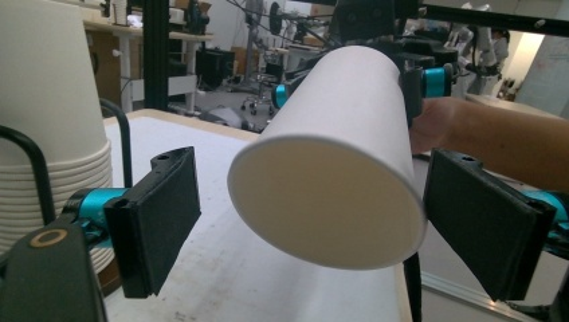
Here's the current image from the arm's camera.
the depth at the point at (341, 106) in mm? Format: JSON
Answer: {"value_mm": 102}
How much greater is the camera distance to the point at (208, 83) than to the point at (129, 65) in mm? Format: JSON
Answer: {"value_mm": 1630}
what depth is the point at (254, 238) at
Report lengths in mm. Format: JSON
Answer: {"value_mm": 306}
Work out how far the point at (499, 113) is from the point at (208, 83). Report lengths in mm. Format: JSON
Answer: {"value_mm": 3665}
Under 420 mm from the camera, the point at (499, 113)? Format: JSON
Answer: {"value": true}
